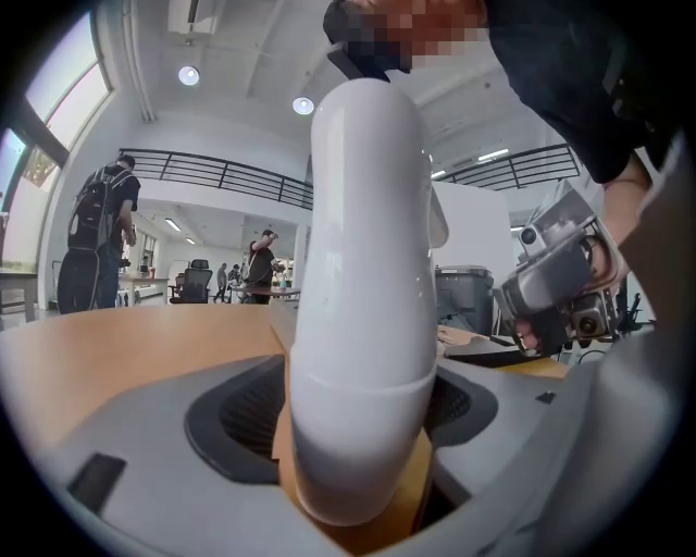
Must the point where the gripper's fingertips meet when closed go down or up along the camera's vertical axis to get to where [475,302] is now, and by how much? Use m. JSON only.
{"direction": "down", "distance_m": 0.259}

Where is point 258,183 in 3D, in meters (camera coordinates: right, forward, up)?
(-3.021, 4.716, 3.085)

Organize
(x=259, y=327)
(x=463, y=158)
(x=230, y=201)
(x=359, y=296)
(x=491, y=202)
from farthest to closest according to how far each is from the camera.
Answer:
(x=463, y=158), (x=230, y=201), (x=491, y=202), (x=259, y=327), (x=359, y=296)

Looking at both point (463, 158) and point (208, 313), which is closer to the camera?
point (208, 313)

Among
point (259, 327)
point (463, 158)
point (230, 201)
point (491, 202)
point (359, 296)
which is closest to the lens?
point (359, 296)

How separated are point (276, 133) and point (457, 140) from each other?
26.003 feet

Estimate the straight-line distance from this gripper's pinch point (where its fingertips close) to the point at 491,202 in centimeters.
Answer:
349.7

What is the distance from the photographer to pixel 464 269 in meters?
1.566

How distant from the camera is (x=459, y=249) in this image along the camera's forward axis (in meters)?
2.631

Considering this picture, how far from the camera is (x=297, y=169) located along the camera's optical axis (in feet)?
18.623

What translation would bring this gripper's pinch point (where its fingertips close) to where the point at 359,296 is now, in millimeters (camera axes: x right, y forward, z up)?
(0, 2, 38)

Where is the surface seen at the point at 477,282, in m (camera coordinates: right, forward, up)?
(1.437, 1.521, -0.090)

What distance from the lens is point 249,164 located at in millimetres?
4582

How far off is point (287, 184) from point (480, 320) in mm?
6501

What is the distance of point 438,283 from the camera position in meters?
1.799

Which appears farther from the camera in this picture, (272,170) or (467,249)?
(272,170)

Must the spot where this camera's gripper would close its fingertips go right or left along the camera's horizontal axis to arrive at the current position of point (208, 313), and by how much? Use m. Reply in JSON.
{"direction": "left", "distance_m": 0.561}

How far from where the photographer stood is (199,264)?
124.08 inches

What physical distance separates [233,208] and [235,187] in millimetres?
787

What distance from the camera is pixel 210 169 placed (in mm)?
3778

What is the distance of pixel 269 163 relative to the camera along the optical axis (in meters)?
5.003

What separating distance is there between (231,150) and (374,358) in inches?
282.50

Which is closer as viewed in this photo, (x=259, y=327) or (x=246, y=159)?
(x=259, y=327)

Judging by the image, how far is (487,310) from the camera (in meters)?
1.561

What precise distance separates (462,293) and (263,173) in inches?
258.05

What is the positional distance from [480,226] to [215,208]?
6.664 metres

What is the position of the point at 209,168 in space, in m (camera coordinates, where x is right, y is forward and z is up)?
(-4.452, 3.756, 3.428)
